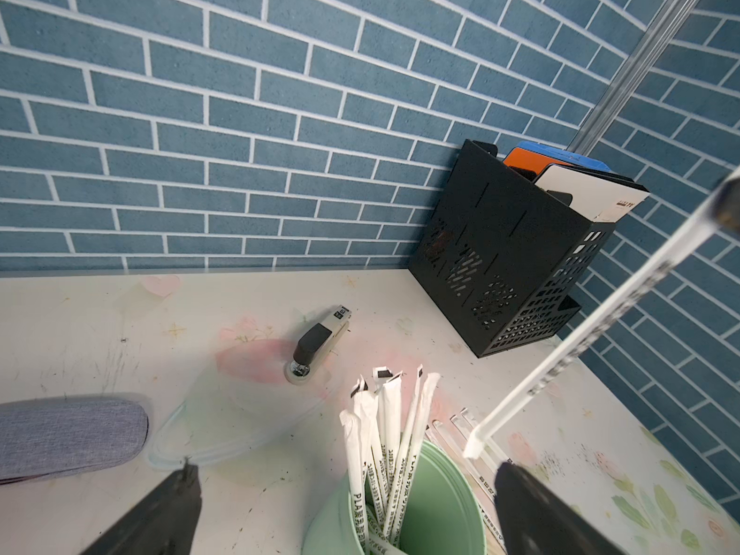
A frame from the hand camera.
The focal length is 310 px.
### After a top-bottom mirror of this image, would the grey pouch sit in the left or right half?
left

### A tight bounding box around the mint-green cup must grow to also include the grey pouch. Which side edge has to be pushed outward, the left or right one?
left

